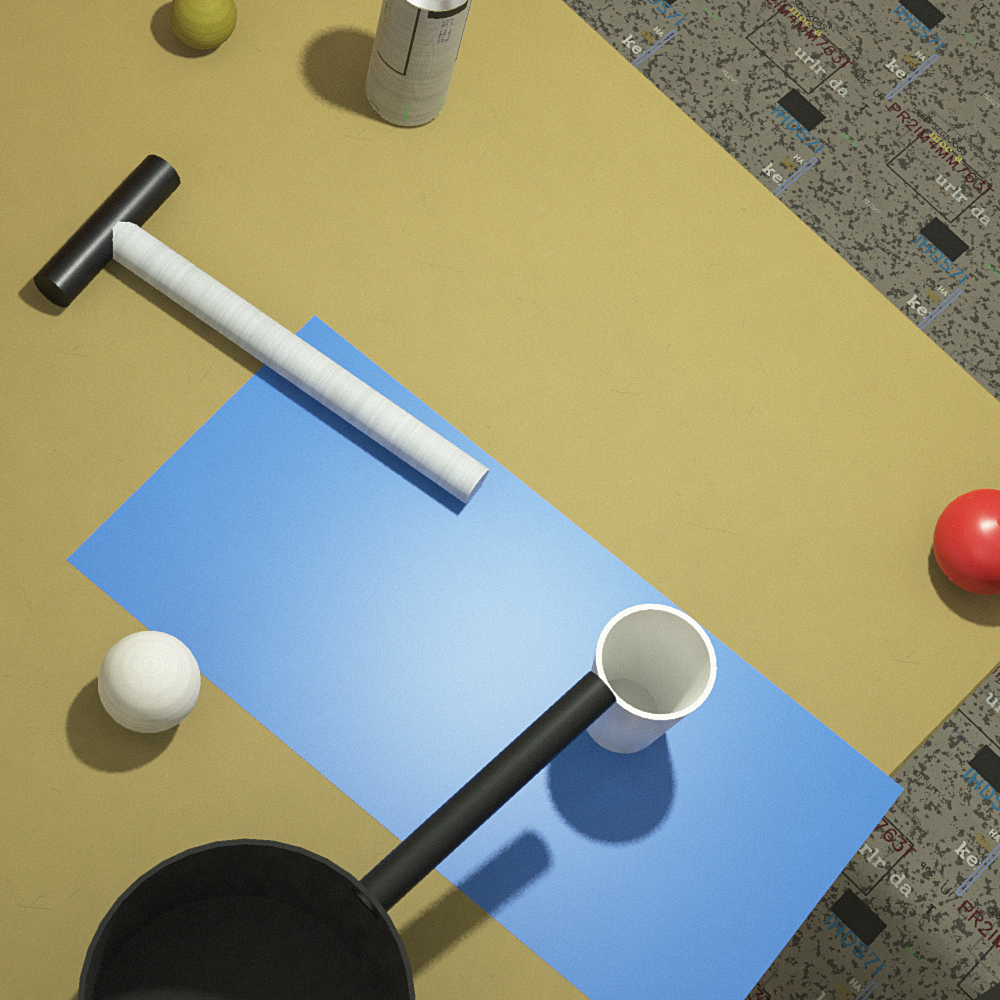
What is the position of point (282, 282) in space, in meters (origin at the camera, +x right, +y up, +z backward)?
(-0.134, 0.134, -1.505)

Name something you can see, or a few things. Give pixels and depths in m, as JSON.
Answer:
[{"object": "cup", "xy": [650, 674], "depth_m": 1.416}]

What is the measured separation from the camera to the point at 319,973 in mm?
1328

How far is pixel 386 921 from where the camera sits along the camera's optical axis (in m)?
1.253

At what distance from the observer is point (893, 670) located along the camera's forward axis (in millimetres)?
1466

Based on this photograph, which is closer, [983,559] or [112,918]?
[112,918]

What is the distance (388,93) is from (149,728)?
44.7 centimetres

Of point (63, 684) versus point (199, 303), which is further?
point (199, 303)

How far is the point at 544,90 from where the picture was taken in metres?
1.596

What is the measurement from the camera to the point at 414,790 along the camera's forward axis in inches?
54.50

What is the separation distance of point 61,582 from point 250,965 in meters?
0.249

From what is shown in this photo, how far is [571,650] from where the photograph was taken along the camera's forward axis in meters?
1.436

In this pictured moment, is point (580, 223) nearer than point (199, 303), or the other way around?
point (199, 303)

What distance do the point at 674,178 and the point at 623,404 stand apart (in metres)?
0.172

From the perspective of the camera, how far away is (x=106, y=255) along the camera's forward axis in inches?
57.88

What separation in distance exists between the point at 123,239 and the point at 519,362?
0.253 metres

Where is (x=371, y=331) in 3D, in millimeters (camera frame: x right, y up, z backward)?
(-79, 104, -1501)

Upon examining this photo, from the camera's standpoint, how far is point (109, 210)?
1475 millimetres
